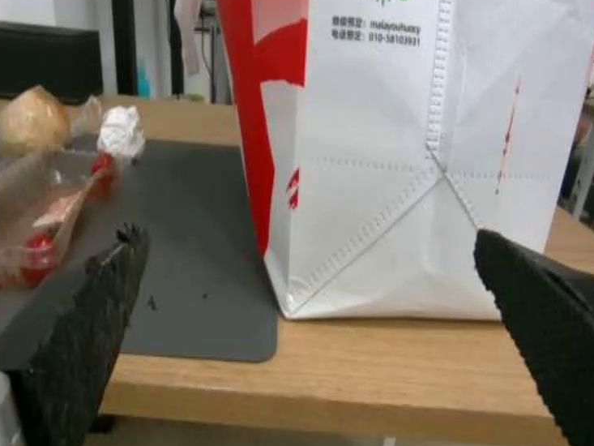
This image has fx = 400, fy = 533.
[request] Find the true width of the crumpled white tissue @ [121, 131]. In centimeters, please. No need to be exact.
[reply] about 6 cm
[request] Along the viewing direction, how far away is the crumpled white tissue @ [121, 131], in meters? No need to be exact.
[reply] about 0.53 m
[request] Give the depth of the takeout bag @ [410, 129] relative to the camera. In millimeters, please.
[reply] about 269 mm
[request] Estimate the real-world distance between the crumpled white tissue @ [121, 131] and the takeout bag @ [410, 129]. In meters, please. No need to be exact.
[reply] about 0.41 m
